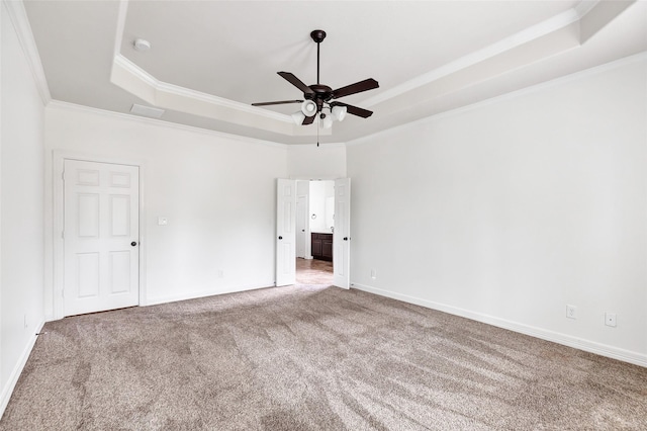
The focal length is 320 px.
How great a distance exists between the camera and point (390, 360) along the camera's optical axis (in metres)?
2.93

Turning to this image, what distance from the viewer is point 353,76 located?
154 inches

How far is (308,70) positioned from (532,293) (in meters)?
3.55

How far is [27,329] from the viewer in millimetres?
2955

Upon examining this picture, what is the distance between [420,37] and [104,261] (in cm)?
468

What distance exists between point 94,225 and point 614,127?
234 inches

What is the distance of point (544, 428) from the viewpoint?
2004mm

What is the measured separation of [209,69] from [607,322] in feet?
16.0

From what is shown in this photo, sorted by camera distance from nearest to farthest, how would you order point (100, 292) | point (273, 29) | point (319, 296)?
point (273, 29), point (100, 292), point (319, 296)

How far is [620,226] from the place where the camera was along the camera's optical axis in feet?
9.80

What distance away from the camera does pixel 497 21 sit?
2869mm

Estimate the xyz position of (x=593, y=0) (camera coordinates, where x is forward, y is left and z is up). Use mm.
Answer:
(2529, -2117, 1682)

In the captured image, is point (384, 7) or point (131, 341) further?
point (131, 341)

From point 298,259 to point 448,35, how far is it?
7.47m

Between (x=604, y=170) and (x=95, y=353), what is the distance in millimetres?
5101

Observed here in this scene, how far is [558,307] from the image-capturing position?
11.0 feet

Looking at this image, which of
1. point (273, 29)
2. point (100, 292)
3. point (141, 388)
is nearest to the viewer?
point (141, 388)

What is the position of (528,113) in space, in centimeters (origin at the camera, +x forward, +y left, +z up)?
(358, -227, 113)

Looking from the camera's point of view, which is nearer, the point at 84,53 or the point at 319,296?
the point at 84,53

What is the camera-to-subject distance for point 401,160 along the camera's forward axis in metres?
5.03

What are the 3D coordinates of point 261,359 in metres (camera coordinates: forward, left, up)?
(2.93, 0.56, -1.31)

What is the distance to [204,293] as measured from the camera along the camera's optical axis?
5.21 m
